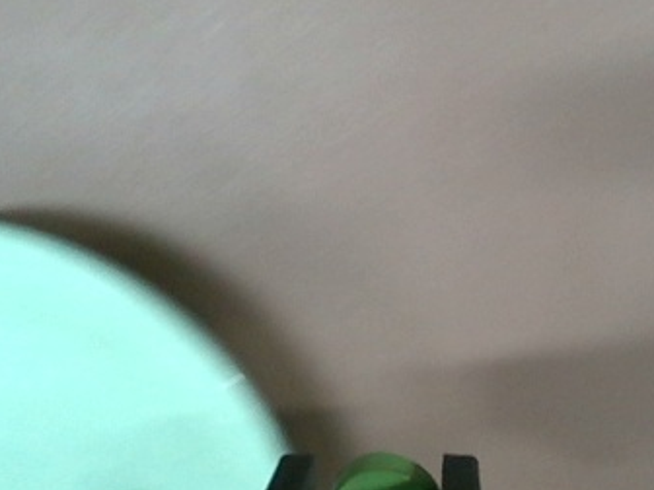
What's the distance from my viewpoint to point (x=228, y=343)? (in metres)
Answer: Its depth is about 0.227m.
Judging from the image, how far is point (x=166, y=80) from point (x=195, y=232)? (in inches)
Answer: Looks like 1.7in.
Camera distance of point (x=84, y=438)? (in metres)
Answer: Point (x=84, y=438) sits about 0.242m away.
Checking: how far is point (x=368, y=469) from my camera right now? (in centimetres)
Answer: Roughly 15.1cm from the viewpoint.
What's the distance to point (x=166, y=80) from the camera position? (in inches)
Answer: Maybe 8.4in.
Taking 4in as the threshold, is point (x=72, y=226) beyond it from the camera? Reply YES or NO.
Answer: YES
